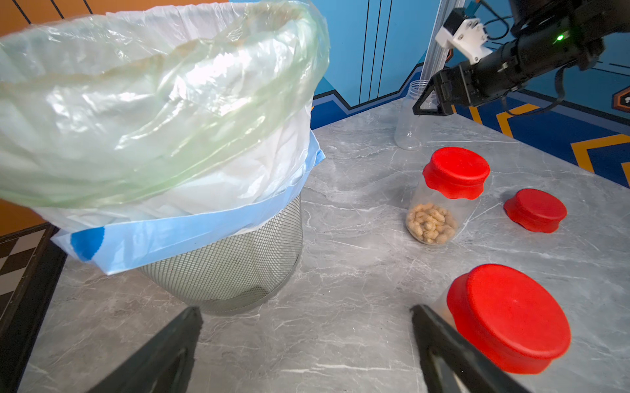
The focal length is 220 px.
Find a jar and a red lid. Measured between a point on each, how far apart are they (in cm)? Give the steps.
Jar: at (445, 199), depth ≈ 28.5 cm
Red lid: at (508, 315), depth ≈ 16.4 cm
Offset in the image plane ≈ 8.2 cm
Depth offset = 28.5 − 16.4 = 12.1 cm
Straight-line distance = √(offset in the image plane² + depth offset²) = √(8.2² + 12.1²) = 14.6 cm
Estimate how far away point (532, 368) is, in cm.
15.4
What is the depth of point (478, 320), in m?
0.167
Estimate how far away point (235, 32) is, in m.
0.262
